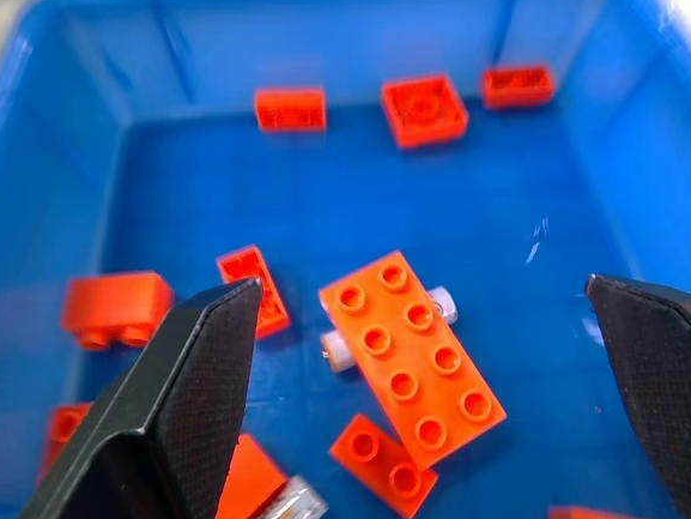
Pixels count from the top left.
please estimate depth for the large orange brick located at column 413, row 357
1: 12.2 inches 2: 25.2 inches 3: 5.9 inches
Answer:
3
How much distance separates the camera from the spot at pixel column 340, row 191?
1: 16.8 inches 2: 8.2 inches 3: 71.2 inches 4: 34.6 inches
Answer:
2
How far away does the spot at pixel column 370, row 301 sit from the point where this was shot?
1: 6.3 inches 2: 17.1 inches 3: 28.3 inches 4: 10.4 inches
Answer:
1
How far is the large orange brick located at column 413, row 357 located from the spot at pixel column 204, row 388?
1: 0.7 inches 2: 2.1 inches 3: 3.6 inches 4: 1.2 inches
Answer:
3
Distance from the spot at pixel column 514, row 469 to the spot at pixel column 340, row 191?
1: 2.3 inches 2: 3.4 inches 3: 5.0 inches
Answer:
3
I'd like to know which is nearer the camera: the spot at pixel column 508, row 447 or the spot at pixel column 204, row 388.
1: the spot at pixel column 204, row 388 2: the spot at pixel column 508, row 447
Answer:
1
